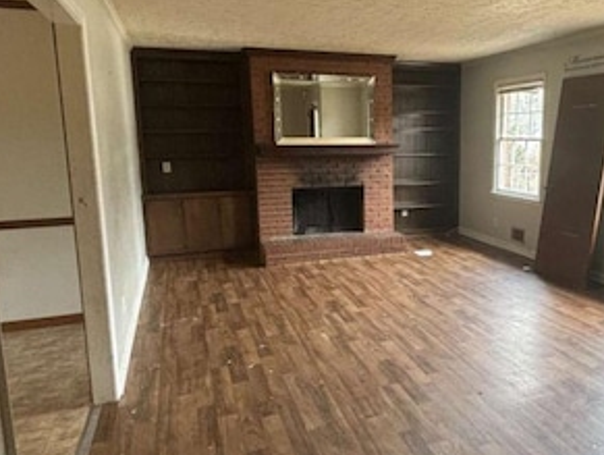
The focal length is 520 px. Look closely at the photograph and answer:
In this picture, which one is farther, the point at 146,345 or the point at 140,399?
the point at 146,345

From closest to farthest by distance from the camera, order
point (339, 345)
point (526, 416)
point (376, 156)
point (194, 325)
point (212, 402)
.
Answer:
point (526, 416) < point (212, 402) < point (339, 345) < point (194, 325) < point (376, 156)

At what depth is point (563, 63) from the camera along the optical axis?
4829 mm

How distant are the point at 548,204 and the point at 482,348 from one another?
2.35m

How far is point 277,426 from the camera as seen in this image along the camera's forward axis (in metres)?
2.67

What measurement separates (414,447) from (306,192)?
14.4ft

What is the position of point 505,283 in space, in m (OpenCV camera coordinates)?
(1.98, 0.54, 4.64)

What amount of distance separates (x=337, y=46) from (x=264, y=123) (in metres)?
1.18

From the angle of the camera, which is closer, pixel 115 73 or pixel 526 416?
pixel 526 416

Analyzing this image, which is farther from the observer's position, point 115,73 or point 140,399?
point 115,73

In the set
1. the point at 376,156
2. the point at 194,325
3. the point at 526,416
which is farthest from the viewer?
the point at 376,156

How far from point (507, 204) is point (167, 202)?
3998 millimetres

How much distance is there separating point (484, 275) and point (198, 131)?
3775 millimetres

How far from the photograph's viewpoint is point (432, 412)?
103 inches

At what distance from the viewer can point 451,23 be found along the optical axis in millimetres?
4197

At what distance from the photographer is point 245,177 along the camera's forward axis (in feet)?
21.8

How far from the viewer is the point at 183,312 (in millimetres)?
4525

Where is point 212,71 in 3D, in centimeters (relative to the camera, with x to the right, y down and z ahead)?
(-96, -186, 647)

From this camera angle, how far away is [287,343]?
3697mm

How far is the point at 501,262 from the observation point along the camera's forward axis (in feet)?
17.7

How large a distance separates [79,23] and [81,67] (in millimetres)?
202

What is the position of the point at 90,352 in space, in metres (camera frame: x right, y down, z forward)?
(-1.06, 0.66, 3.03)

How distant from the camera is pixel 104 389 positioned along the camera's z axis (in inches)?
121
